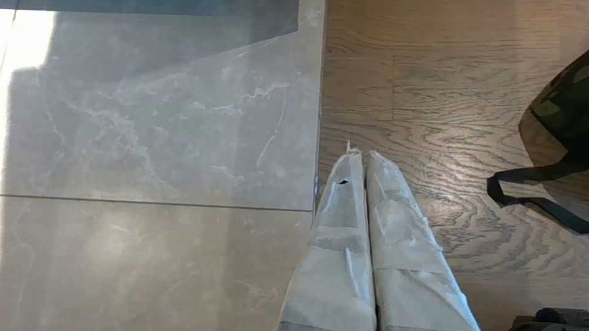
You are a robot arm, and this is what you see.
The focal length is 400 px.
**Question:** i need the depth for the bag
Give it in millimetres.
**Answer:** 571

